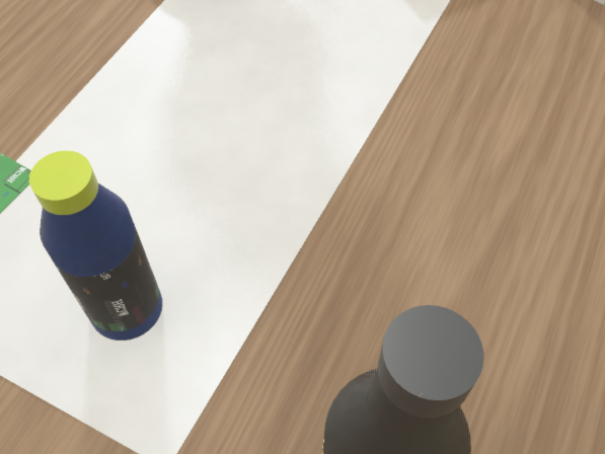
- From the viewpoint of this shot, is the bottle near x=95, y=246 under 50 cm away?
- yep
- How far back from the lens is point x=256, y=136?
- 54.5 cm
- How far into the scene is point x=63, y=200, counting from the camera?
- 33.4 cm
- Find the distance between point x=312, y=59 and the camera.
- 58.9 cm
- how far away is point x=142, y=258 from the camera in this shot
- 41.0 cm
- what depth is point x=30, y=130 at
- 55.0 cm
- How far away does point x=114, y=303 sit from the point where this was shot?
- 41.1 cm
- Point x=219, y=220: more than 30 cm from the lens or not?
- yep
